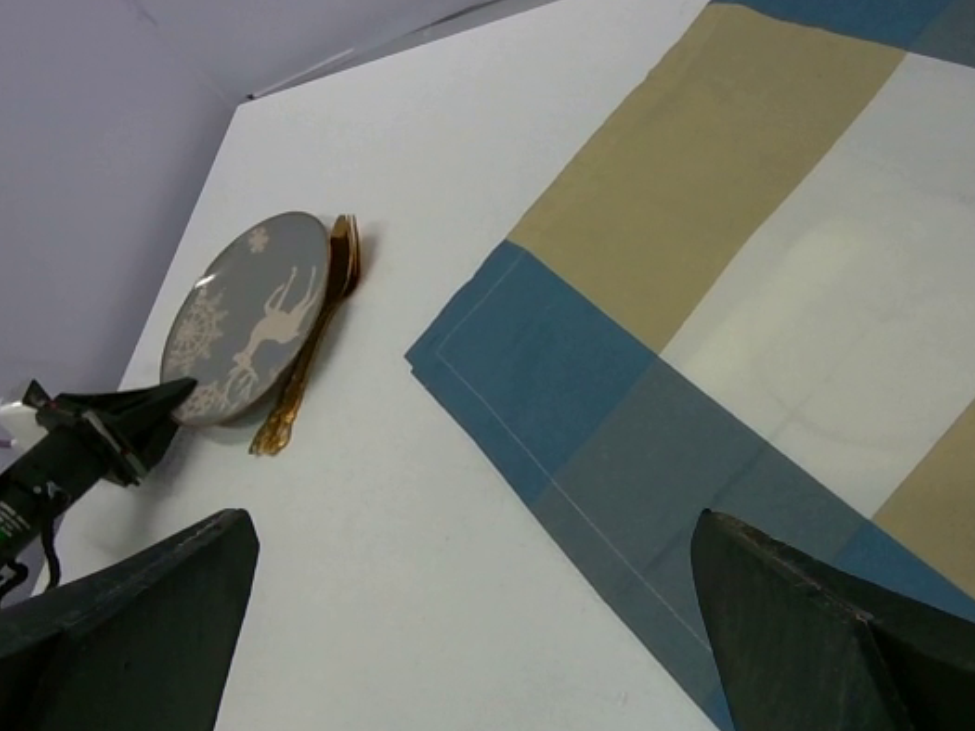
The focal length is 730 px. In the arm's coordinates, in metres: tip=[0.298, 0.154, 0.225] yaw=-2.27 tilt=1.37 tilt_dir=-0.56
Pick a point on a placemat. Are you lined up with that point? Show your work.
Placemat: at (779, 308)
Where the gripper would land if lowered vertically: (772, 661)
Gap right in the image ≈ 0.035 m
Gap up in the image ≈ 0.165 m
Image right, in the arm's axes = (cos(yaw), sin(yaw)) = (cos(-2.27), sin(-2.27)) = (-0.644, -0.765)
Image up, in the arm's axes = (-sin(yaw), cos(yaw)) = (0.765, -0.644)
Move = gap right · image right + gap up · image up = 0.035 · (-0.644, -0.765) + 0.165 · (0.765, -0.644) = (0.104, -0.133) m
New position = tip + move = (0.298, 0.154) + (0.104, -0.133) = (0.402, 0.021) m
Length of the move = √(0.104² + (-0.133)²) = 0.169 m
Lined up (within 0.02 m)? 0.169 ≥ 0.02, so no
